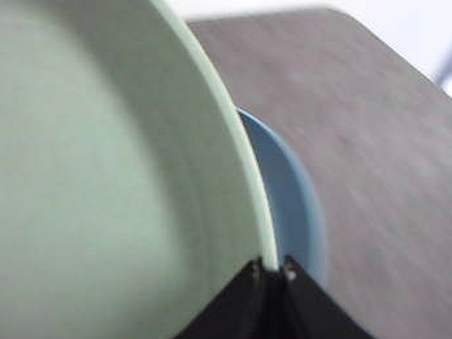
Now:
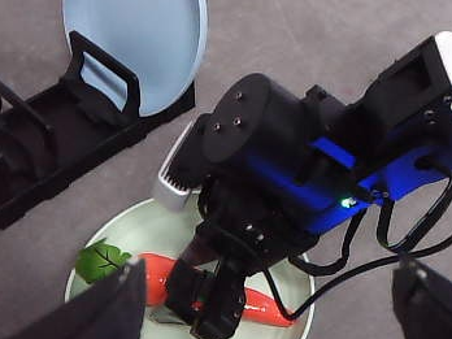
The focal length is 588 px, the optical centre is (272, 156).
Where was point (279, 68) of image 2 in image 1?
hidden
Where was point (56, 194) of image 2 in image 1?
out of view
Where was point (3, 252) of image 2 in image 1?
out of view
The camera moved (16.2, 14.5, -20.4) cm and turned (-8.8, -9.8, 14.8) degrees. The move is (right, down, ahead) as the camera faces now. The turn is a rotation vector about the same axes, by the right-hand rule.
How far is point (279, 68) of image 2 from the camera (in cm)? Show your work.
In image 1: hidden, so can't triangulate
Depth by eye ≈ 71.1 cm
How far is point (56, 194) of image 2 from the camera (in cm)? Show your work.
In image 1: out of view, so can't triangulate
Depth by eye ≈ 56.7 cm
